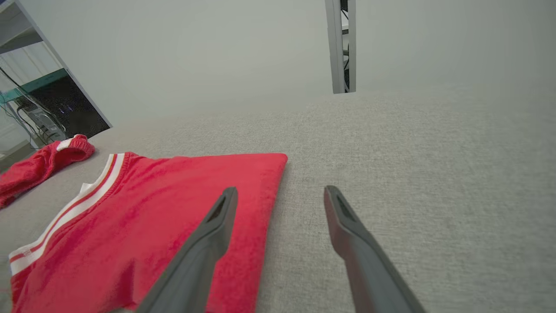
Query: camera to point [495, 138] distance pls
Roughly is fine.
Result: 19 centimeters
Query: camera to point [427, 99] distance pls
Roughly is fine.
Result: 27 centimeters
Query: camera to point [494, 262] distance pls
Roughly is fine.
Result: 12 centimeters
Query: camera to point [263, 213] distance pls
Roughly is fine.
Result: 16 centimeters
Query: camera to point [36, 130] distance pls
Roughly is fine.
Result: 137 centimeters
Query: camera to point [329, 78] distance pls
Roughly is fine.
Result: 61 centimeters
